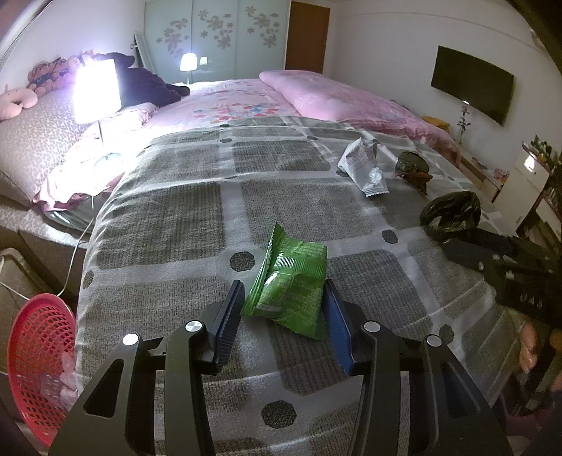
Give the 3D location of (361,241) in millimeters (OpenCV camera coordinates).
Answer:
(65, 7, 167)

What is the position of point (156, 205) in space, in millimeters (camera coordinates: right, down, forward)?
(-110, -25, 168)

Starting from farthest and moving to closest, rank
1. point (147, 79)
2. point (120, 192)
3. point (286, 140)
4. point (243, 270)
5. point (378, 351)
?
point (147, 79), point (286, 140), point (120, 192), point (243, 270), point (378, 351)

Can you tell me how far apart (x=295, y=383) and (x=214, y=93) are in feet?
5.063

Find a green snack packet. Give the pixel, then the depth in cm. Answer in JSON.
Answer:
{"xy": [289, 281], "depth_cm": 10.8}

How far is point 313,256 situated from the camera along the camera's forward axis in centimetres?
11.5

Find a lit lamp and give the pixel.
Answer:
[96,91]

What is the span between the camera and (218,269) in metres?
0.136

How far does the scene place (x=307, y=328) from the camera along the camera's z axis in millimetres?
105

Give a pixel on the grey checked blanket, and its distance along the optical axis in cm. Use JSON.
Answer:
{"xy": [182, 217], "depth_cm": 16.4}

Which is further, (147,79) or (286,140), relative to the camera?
(147,79)

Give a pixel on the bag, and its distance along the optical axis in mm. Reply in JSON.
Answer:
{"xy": [451, 213], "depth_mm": 166}

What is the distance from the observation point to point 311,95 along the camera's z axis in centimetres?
74.1

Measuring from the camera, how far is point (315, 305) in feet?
0.347

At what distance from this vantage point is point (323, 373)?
0.097 m

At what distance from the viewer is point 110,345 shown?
0.086 meters

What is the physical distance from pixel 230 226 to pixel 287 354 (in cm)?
10.1

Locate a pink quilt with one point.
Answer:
(351, 94)

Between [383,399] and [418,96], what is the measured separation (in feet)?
8.936

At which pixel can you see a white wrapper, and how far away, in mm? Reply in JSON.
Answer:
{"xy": [363, 164], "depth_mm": 215}

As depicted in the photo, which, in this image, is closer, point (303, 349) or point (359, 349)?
point (359, 349)

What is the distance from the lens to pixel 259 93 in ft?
3.807

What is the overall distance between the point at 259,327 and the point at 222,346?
0.042 metres
